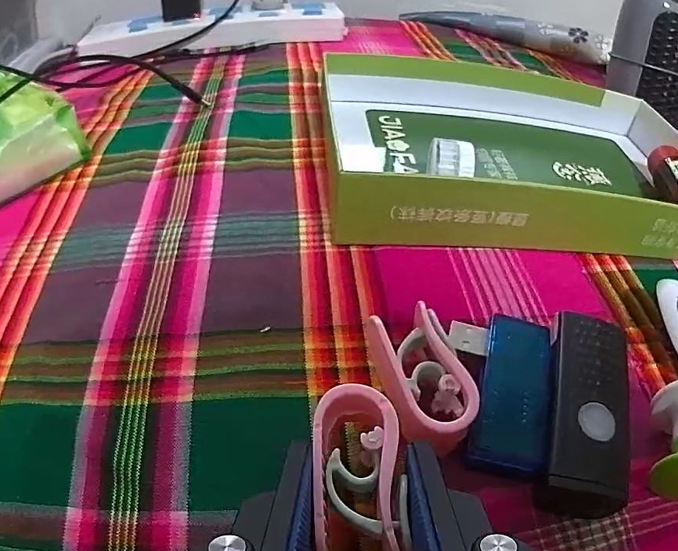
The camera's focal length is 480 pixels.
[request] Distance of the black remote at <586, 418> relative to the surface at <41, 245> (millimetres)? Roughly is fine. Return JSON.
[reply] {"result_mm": 228}
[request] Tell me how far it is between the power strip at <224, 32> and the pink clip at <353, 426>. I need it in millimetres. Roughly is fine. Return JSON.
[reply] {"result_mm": 387}
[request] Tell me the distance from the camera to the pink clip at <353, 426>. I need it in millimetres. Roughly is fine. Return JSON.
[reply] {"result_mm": 125}
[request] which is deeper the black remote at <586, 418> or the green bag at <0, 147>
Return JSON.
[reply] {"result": "green bag"}
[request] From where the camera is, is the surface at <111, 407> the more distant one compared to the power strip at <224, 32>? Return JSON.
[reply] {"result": false}
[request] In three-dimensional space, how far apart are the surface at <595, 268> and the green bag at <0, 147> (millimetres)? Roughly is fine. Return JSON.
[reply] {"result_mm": 294}
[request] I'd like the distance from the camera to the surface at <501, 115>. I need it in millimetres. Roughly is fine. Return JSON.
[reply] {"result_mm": 298}
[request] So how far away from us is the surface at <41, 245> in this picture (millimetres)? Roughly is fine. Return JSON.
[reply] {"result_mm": 192}
